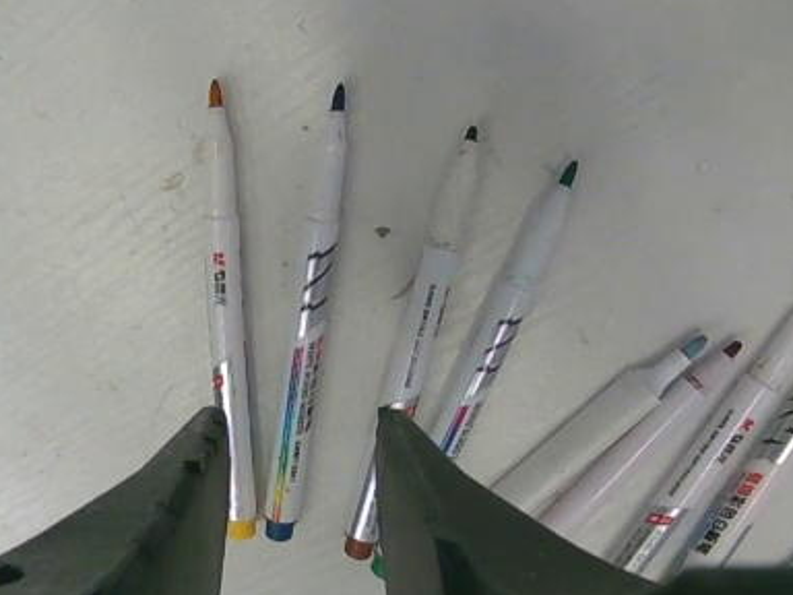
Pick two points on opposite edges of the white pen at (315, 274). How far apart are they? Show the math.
Real span: about 13.5 cm
Opposite edges: (280, 539), (341, 84)
Span in the image = sqrt((341 - 280)^2 + (539 - 84)^2) = 459 px
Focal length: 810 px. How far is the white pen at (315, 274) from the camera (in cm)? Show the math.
Distance = focal length * real span / span in the image = 810 * 13.5 / 459 = 23.8 cm
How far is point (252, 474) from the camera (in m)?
0.25
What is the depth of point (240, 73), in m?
0.21
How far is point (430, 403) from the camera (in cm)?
23.8
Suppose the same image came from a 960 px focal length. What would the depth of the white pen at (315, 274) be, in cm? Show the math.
Distance = focal length * real span / span in the image = 960 * 13.5 / 459 = 28.2 cm
